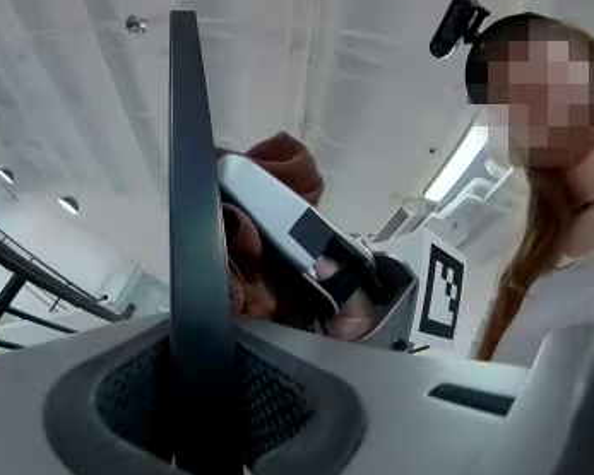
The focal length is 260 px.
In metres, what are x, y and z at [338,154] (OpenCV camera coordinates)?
(0.551, -1.021, 3.312)

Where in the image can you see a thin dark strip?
(184, 197)

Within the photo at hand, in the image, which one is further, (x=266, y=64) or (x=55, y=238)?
(x=55, y=238)

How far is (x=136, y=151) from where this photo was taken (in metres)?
3.924

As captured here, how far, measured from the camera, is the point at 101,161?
424.9 centimetres

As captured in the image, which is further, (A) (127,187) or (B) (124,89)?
(A) (127,187)

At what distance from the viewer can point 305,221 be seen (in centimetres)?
14.1

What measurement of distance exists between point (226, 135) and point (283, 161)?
11.986ft

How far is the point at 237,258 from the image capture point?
0.447 feet

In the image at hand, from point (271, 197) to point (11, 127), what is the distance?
7.847 metres

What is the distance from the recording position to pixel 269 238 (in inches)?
5.31

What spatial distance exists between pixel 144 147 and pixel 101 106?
3.569 feet

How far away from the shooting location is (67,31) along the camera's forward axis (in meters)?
1.925

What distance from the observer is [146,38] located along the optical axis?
2159 millimetres

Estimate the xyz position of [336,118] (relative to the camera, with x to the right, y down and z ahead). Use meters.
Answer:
(0.504, -1.307, 2.861)

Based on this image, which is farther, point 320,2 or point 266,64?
point 266,64

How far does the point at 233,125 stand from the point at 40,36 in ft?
11.709

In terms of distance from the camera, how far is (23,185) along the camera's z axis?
13.993ft
